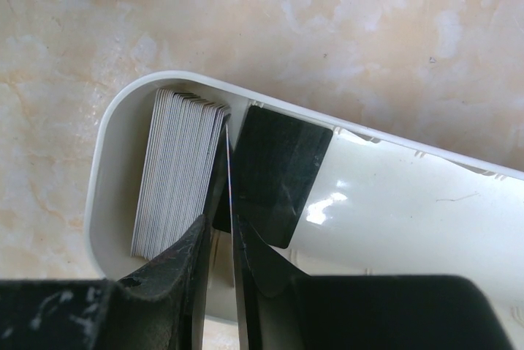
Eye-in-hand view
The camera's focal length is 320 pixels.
Sweeping sideways from the photo's centre, which direction gets you to the edge without ever passing the glossy white plastic tray at (403,203), right or left? Left
Dragging the glossy white plastic tray at (403,203) to the left in the image: away from the centre or toward the centre? Toward the centre
